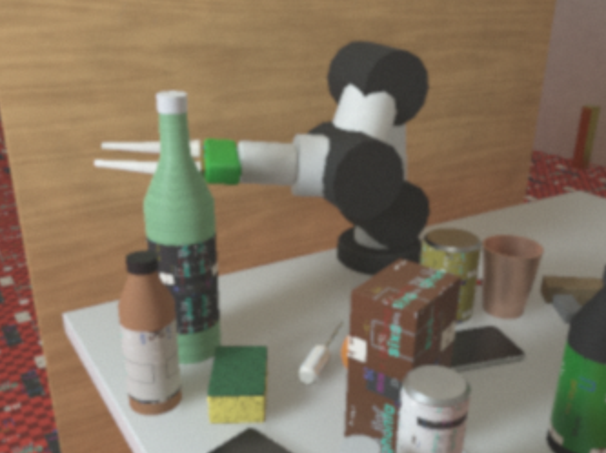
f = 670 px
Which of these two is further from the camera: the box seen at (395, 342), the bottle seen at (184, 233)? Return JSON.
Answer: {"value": "bottle"}
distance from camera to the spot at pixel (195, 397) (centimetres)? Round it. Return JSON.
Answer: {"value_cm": 71}
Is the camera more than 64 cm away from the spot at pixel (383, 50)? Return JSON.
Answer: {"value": true}
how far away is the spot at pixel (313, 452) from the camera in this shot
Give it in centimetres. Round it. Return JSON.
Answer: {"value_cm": 63}
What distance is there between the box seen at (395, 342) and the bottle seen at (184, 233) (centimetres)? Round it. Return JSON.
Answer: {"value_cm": 26}
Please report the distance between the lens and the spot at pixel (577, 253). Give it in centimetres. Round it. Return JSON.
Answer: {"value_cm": 108}
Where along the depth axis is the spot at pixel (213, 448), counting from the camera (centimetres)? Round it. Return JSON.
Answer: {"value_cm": 62}
